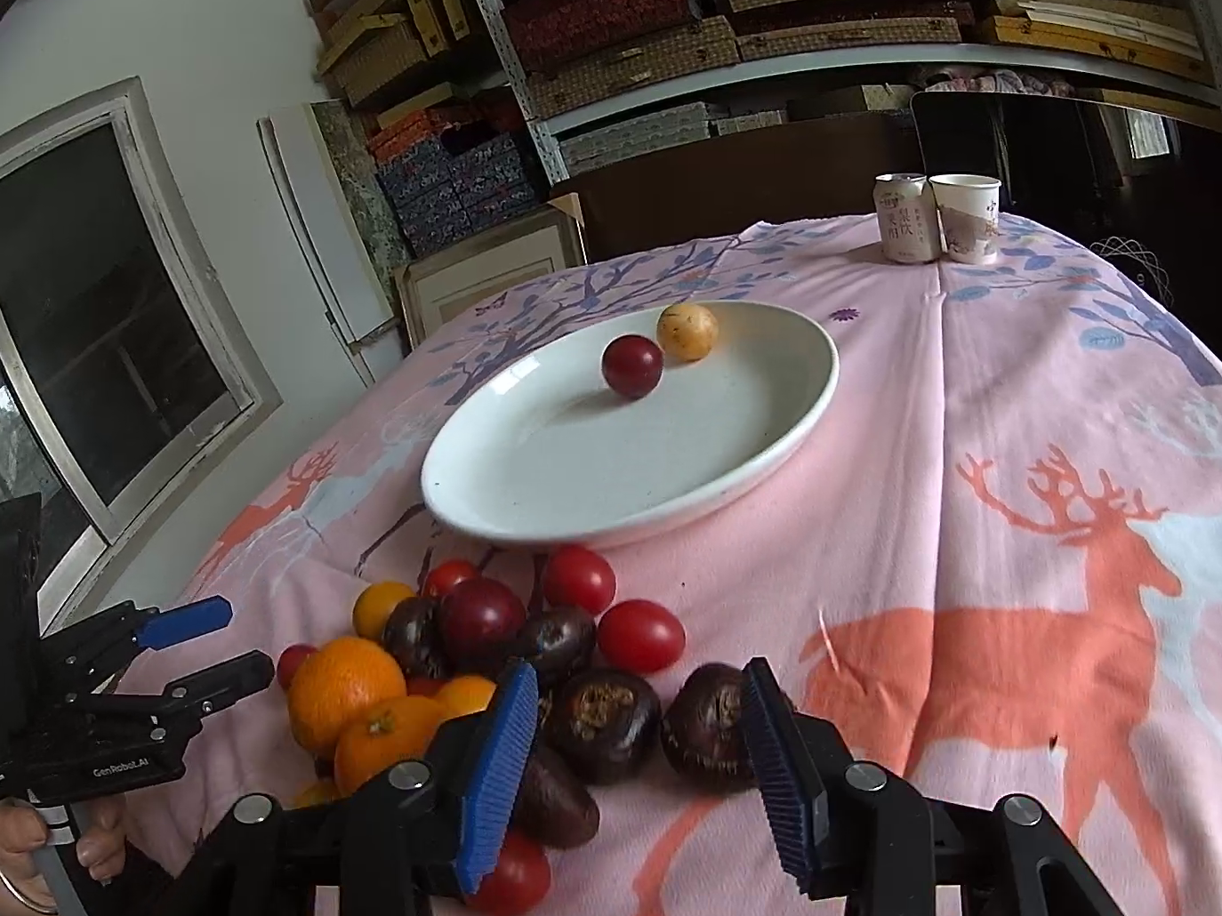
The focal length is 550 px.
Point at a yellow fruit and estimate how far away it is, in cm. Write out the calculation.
Pixel: (687, 331)
Edge pixels: (656, 333), (718, 333)
Apparent size = 718 - 656 = 62 px
Physical size ≈ 4.3 cm
Distance = focal length · physical size / apparent size = 550 · 4.3 / 62 = 38.1 cm
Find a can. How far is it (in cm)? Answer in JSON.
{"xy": [904, 218], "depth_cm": 42.2}
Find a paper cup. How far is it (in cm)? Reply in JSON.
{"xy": [965, 218], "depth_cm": 38.5}
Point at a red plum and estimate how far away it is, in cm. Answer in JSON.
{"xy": [631, 365], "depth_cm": 34.3}
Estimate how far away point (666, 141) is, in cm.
112.0
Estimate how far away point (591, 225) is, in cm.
126.4
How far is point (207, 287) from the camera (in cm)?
100.7
